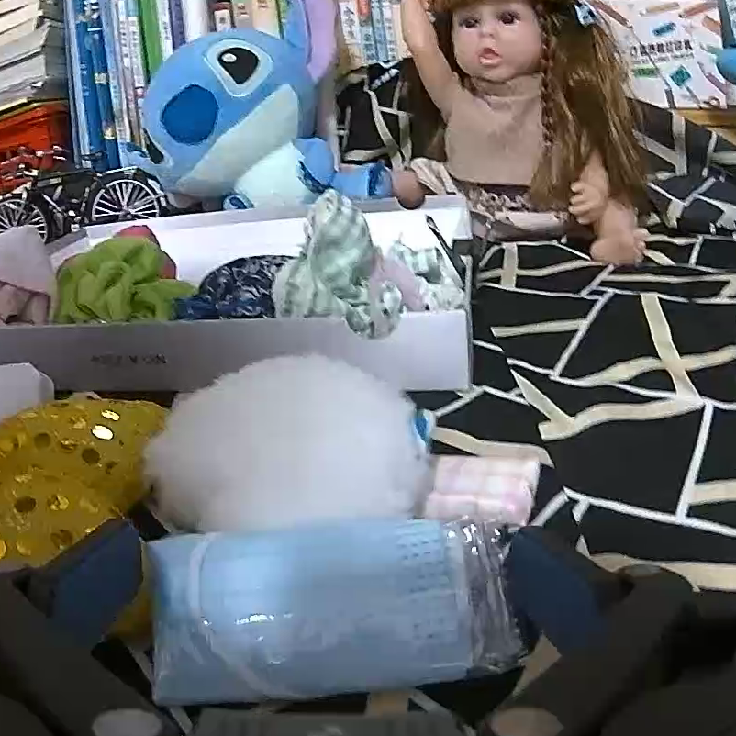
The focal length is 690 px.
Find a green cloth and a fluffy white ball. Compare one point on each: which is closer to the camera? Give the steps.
Green cloth: at (109, 284), depth ≈ 33.7 cm
Fluffy white ball: at (288, 440), depth ≈ 18.3 cm
Compare the depths: 18.3 < 33.7
Closer: fluffy white ball
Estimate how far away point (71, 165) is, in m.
0.59
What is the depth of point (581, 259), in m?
0.41
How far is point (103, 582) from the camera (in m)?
0.11
